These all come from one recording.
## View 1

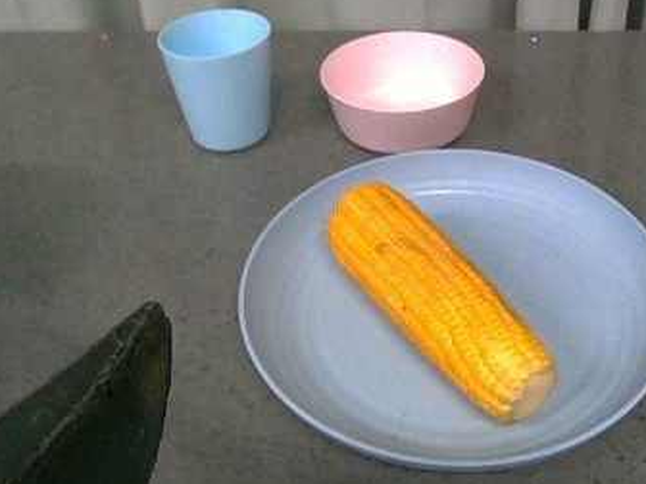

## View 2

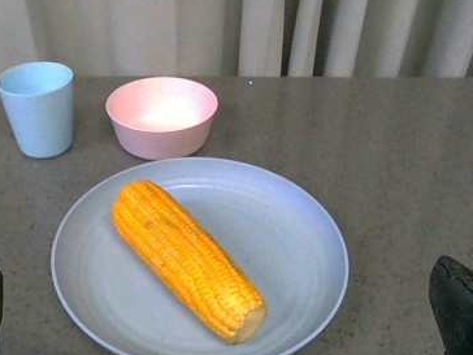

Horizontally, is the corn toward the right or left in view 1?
right

